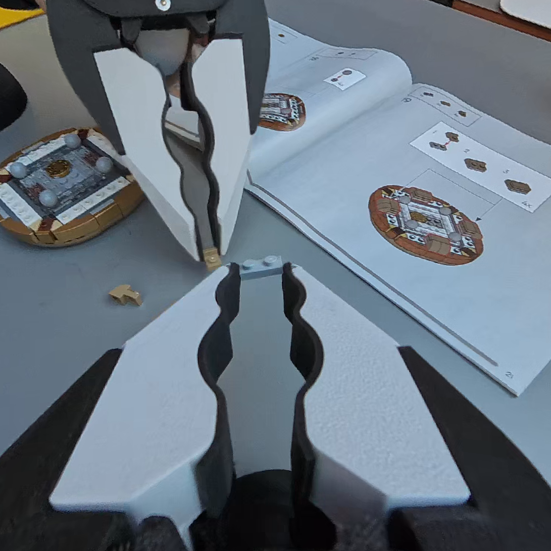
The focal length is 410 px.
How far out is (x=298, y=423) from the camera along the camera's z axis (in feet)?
0.247

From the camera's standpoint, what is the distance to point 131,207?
0.262 metres

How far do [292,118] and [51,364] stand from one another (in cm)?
22.0

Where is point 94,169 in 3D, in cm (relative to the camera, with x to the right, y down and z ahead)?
(-11.9, -6.8, 27.0)

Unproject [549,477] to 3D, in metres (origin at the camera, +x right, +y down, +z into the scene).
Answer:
(0.111, 0.083, 0.162)

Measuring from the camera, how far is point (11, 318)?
0.222 meters

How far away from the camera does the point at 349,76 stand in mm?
325

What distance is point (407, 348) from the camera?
94mm

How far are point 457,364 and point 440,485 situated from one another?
0.473 feet

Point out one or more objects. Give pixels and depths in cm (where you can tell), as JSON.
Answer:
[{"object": "tan brick", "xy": [212, 258]}, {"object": "grey two-stud plate", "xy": [260, 267], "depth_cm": 14.8}, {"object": "open instruction booklet", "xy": [412, 211], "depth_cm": 25.7}]

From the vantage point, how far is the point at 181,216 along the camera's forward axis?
7.95 inches

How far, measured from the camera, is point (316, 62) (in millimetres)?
360

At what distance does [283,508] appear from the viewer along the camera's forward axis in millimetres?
143
